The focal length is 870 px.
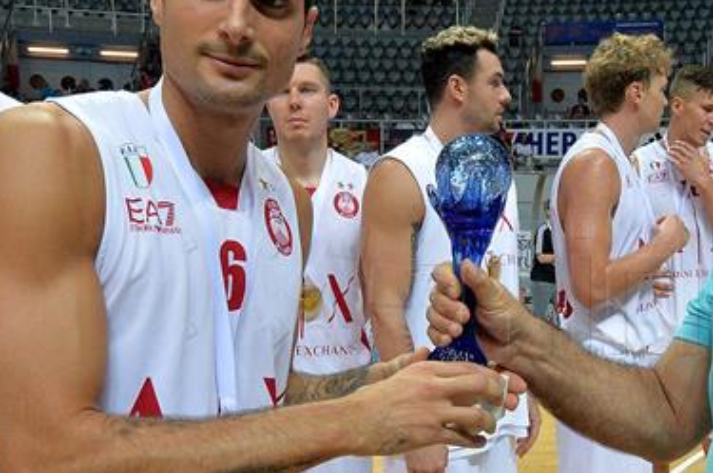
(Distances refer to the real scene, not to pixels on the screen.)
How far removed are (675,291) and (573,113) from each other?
52.2ft

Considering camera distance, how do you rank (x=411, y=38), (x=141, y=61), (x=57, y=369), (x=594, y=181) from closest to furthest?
(x=57, y=369) < (x=594, y=181) < (x=141, y=61) < (x=411, y=38)

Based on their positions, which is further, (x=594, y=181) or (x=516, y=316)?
(x=594, y=181)

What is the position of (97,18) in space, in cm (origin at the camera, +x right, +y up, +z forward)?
(-449, 387, 1682)

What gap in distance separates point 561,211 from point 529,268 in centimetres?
540

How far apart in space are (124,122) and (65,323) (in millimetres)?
352

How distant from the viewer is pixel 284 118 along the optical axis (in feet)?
11.4

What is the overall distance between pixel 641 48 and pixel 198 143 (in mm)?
2180

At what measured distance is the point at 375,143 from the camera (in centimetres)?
1545

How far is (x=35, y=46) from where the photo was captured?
16.8m

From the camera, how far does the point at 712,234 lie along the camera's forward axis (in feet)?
11.6

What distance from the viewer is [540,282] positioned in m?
7.55

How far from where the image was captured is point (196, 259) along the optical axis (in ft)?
4.76

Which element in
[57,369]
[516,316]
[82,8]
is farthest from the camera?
[82,8]

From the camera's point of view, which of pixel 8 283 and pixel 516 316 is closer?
pixel 8 283

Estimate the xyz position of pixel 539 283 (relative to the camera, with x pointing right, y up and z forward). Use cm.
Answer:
(169, -44, 793)

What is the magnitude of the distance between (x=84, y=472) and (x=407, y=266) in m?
1.59

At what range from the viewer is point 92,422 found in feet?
4.15

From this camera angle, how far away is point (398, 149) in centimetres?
281

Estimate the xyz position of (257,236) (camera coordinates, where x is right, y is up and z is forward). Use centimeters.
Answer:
(-17, 0, 158)

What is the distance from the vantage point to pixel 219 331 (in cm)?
148

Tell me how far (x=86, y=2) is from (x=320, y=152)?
15.0 m
